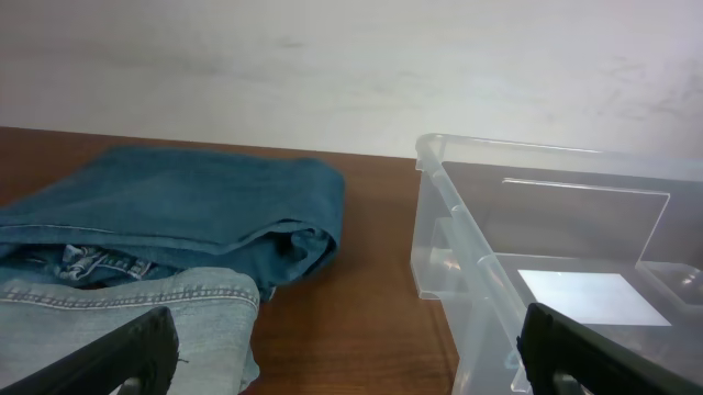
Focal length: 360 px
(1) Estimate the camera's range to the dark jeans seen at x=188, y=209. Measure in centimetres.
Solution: Roughly 33.8 centimetres
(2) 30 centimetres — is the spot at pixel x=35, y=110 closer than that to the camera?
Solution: No
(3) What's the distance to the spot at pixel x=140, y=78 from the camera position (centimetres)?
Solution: Roughly 55.8 centimetres
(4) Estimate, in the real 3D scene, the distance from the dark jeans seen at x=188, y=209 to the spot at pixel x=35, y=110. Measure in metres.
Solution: Roughly 0.457 metres
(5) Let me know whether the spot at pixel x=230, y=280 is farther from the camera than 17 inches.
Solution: No
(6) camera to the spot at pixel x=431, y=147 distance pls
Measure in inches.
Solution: Roughly 13.3 inches
